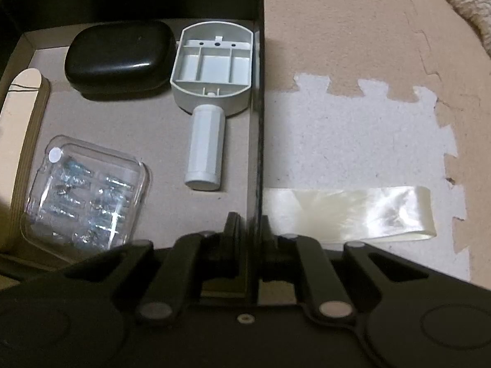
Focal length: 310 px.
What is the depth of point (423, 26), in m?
0.24
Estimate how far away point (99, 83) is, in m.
0.18
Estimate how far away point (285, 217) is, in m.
0.17
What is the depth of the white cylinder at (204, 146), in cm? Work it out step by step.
Real size ≈ 1.9 cm
Edges: (189, 146), (222, 148)
Apparent size = √((222 - 189)² + (148 - 146)²) = 33 px
Distance from the camera = focal length · real size / apparent size = 310 · 1.9 / 33 = 17.8 cm
